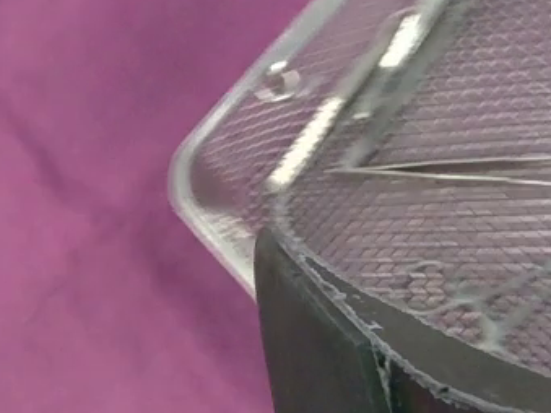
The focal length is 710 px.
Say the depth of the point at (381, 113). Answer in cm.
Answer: It's about 37.3 cm away.
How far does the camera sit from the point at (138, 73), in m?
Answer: The camera is 0.434 m from the point at (138, 73).
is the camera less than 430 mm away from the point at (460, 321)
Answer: yes
